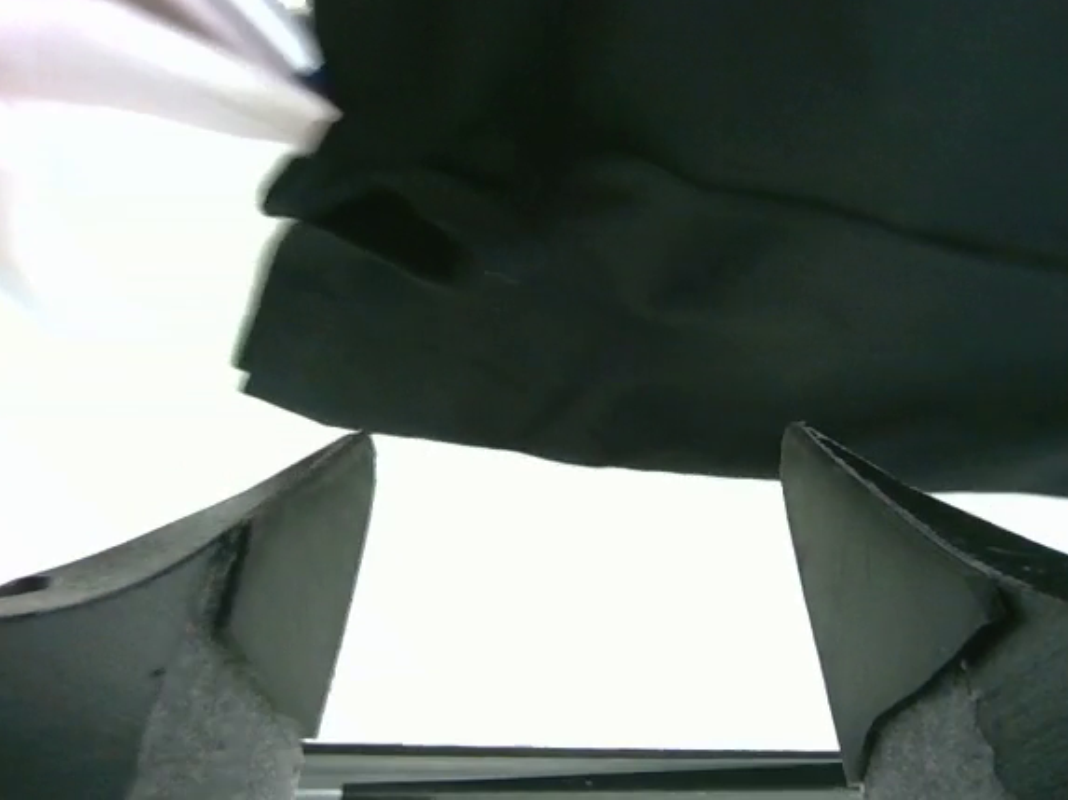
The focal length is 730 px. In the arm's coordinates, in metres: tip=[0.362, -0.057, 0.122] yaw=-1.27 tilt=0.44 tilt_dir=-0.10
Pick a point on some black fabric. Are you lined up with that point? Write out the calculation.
Black fabric: at (675, 183)
Where the gripper would land: (522, 267)
Gap right in the image ≈ 0.051 m
Gap up in the image ≈ 0.025 m
Image right, in the arm's axes = (cos(yaw), sin(yaw)) = (cos(-1.27), sin(-1.27)) = (0.296, -0.955)
Image up, in the arm's axes = (-sin(yaw), cos(yaw)) = (0.955, 0.296)
Move = gap right · image right + gap up · image up = 0.051 · (0.296, -0.955) + 0.025 · (0.955, 0.296) = (0.039, -0.041) m
New position = tip + move = (0.362, -0.057) + (0.039, -0.041) = (0.401, -0.098) m
Distance to move = √(0.039² + (-0.041)²) = 0.057 m
Lined up (within 0.02 m)? 0.057 ≥ 0.02, so no
